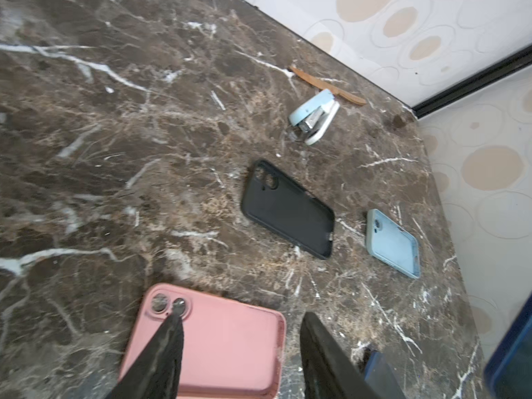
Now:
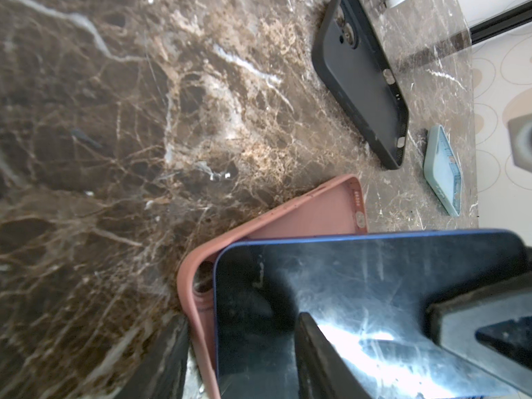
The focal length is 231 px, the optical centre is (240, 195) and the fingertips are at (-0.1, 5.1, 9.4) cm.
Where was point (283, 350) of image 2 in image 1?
out of view
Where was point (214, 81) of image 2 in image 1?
[172, 251]
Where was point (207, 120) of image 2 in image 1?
[168, 274]
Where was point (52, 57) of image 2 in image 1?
[92, 272]
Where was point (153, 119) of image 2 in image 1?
[138, 284]
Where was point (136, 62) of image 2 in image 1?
[129, 258]
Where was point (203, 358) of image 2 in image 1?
out of view
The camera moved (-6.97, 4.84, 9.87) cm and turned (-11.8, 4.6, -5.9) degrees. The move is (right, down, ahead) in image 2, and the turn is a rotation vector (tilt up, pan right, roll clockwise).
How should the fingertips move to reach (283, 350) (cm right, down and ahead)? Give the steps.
Same point in image 1: out of view, so can't triangulate
Depth ≈ 9.9 cm
Right of the camera ≈ 1.8 cm
Down from the camera ≈ 6.2 cm
From the fingertips = (right, down, depth) - fingertips = (1.8, 6.2, 9.9) - (-0.1, 5.1, 9.4) = (1.9, 1.1, 0.5) cm
Is that point where the fingertips would close? maybe
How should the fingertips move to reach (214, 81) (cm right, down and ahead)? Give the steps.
Same point in image 1: (172, 251)
Lens distortion: small, but non-square pixels can throw off triangulation
Depth ≈ 11.3 cm
Right of the camera ≈ -1.3 cm
Down from the camera ≈ -5.2 cm
From the fingertips = (right, down, depth) - fingertips = (-1.3, -5.2, 11.3) - (-0.1, 5.1, 9.4) = (-1.2, -10.3, 1.9) cm
Is that point where the fingertips would close? no
